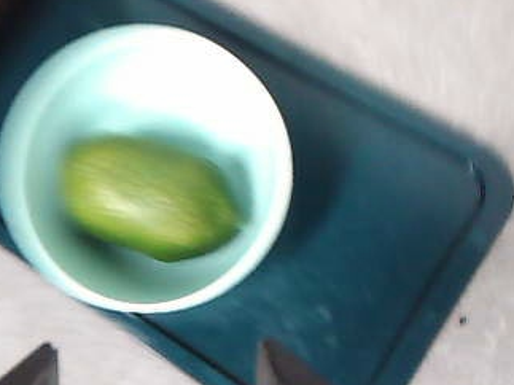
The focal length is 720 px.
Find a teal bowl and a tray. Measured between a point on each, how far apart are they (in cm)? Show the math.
Teal bowl: at (158, 83), depth ≈ 33.0 cm
Tray: at (401, 204), depth ≈ 33.2 cm
Difference across the image ≈ 12.6 cm
Depth difference = 33.2 - 33.0 = 0.2 cm
Total distance = sqrt(difference across the image^2 + depth difference^2) = sqrt(12.6^2 + 0.2^2) = 12.6 cm
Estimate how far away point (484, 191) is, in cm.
32.4
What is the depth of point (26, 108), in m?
0.32
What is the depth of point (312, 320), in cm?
33.0
